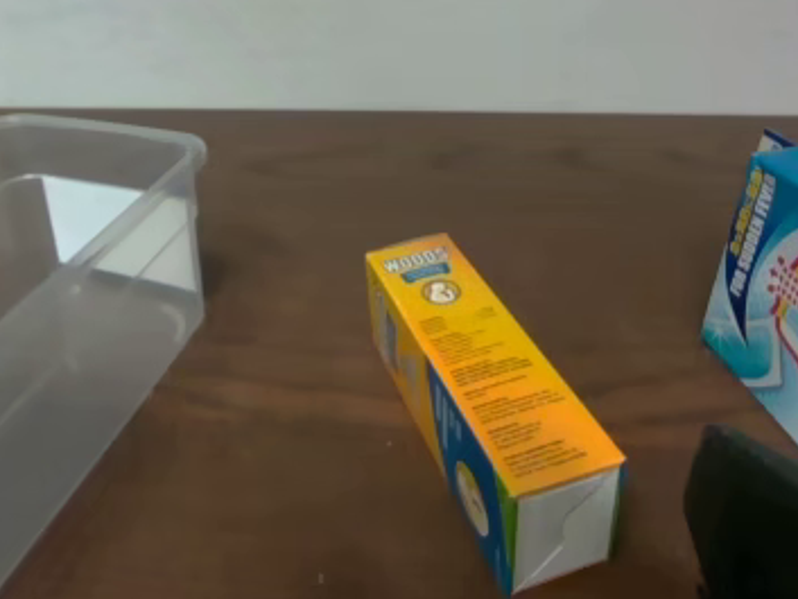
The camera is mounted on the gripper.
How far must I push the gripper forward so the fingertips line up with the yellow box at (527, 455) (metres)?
The yellow box at (527, 455): 0.110 metres.
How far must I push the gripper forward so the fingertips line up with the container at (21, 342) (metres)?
The container at (21, 342): 0.132 metres.
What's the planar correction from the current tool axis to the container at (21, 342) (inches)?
The gripper should go 4.0 inches left and 2.8 inches down.
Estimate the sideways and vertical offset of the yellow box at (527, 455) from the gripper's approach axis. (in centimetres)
Shift 6.5 centimetres right and 9.7 centimetres down.
